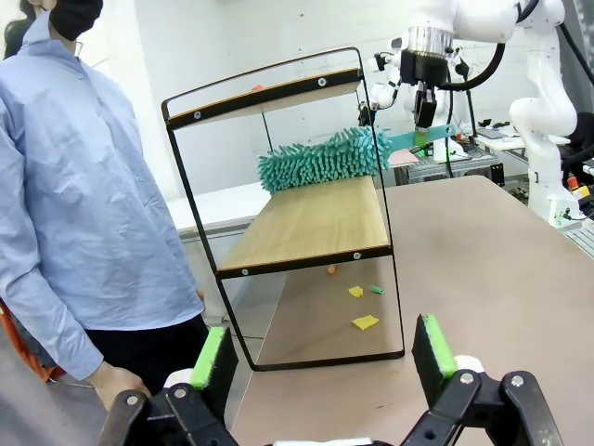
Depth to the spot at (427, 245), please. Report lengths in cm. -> I'd say 66.6 cm.
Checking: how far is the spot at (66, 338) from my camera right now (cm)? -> Around 41.8 cm.
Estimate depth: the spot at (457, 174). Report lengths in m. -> 1.887 m from the camera.
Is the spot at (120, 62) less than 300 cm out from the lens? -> Yes.
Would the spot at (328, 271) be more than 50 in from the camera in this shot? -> No.
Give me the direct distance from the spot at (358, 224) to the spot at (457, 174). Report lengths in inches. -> I'd say 69.2 in.
